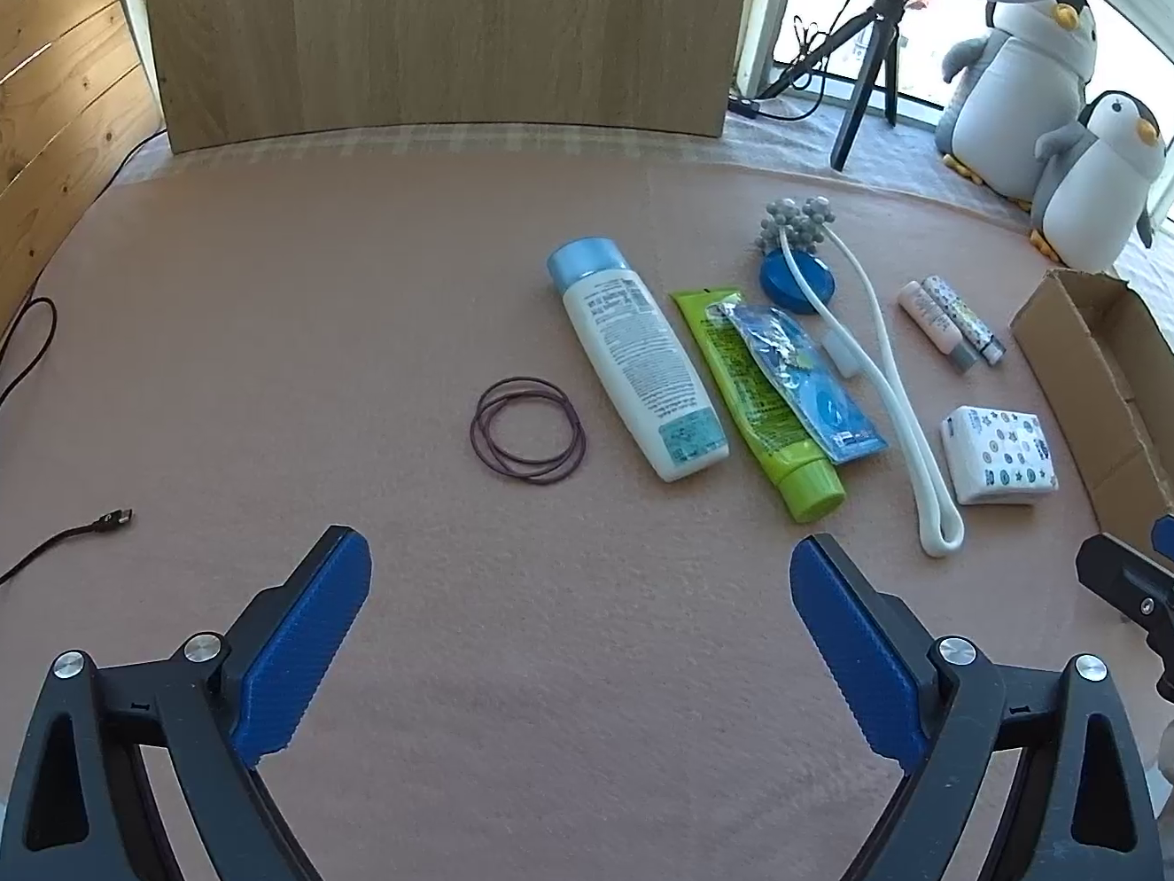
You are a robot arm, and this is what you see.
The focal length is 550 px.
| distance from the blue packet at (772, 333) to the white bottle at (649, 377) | 0.082 m. |
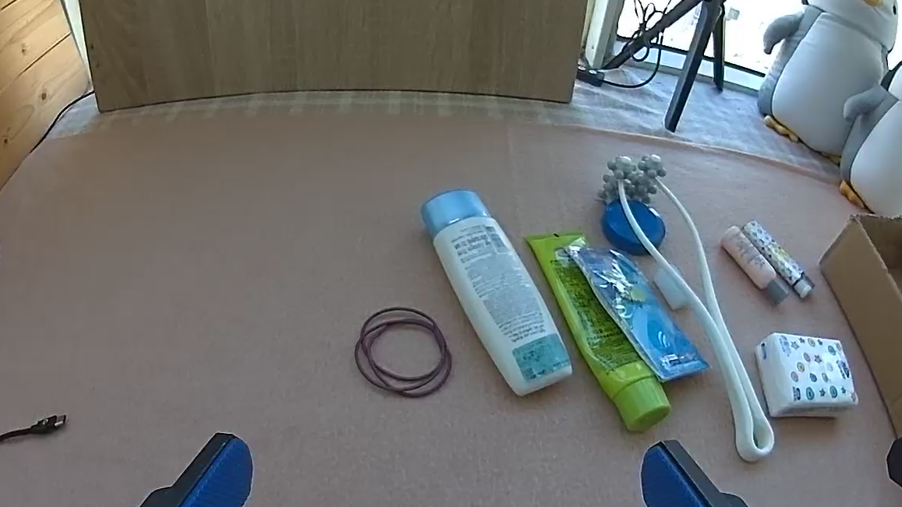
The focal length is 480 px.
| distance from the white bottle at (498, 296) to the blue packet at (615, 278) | 0.083 m. |
